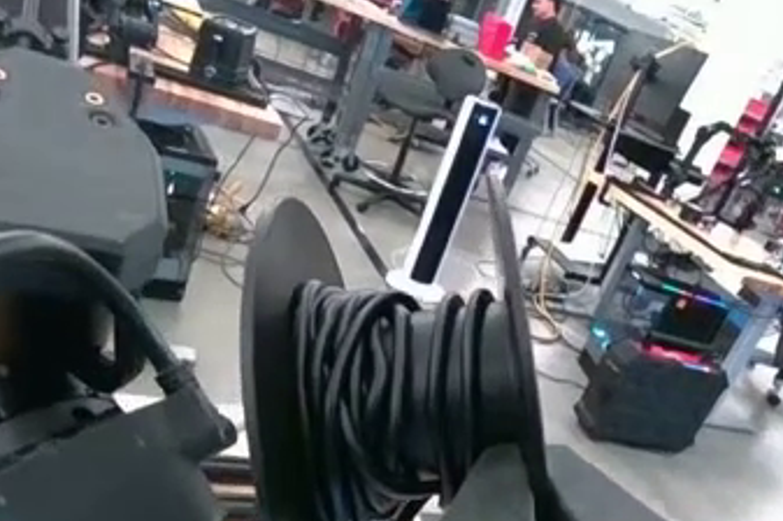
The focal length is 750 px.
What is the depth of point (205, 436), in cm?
18.4
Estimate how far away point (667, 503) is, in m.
2.760
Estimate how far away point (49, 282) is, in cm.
17.9
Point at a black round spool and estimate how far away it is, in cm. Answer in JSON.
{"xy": [503, 364], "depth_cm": 11.6}
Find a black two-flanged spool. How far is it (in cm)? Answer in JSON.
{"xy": [391, 384], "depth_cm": 11.8}
